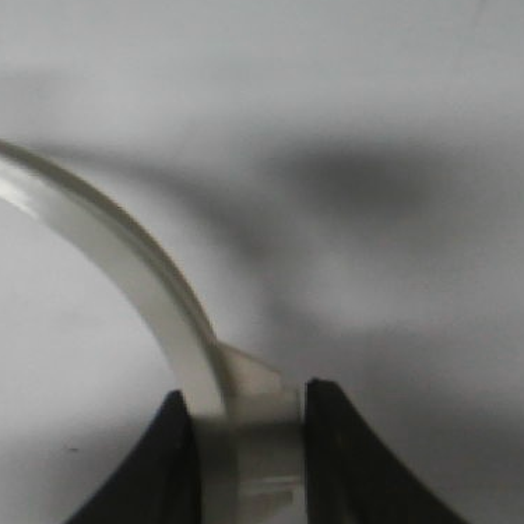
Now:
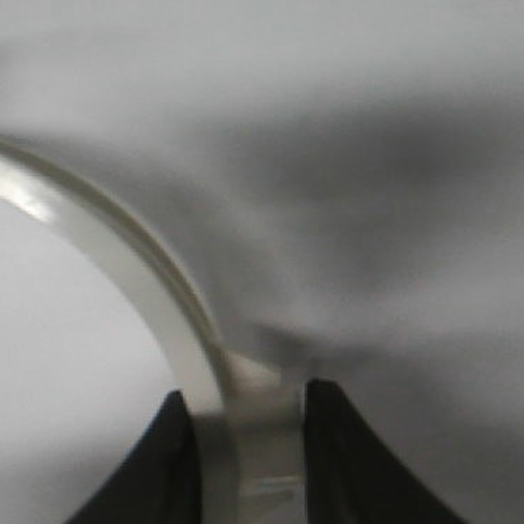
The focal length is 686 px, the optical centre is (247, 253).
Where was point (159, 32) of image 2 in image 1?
[49, 72]
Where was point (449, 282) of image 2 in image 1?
[283, 290]
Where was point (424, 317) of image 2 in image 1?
[262, 318]
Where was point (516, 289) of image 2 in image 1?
[337, 298]
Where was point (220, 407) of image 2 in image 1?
moved
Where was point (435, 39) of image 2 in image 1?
[277, 92]
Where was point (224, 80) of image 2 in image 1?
[102, 114]
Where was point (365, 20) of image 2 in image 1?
[221, 72]
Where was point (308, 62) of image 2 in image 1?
[173, 103]
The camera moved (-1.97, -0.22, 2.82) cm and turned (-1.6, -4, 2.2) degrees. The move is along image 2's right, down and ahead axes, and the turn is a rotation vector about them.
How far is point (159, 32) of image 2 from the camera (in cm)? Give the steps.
Match in image 1: (49, 72)
Lens distortion: small
With the camera's turn undone = (49, 72) rotated by (1.6, 4, -2.2) degrees = (92, 62)
Parallax in x = 92 - 159 = -67 px
Pixels from centre = 92 - 247 = -155 px
Depth = (focal length * move right - pixels from centre * move ahead) / parallax = (686 * (-1.97) - (-155) * 2.82) / (-67) = (-1351.42 - (-437.1)) / (-67) = -914.32 / (-67) = 13.6 cm
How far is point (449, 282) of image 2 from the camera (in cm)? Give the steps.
Match in image 1: (283, 290)
Lens distortion: small
With the camera's turn undone = (283, 290) rotated by (1.6, 4, -2.2) degrees = (332, 269)
Parallax in x = 332 - 449 = -117 px
Pixels from centre = 332 - 247 = 85 px
Depth = (focal length * move right - pixels from centre * move ahead) / parallax = (686 * (-1.97) - 85 * 2.82) / (-117) = (-1351.42 - 239.7) / (-117) = -1591.12 / (-117) = 13.6 cm
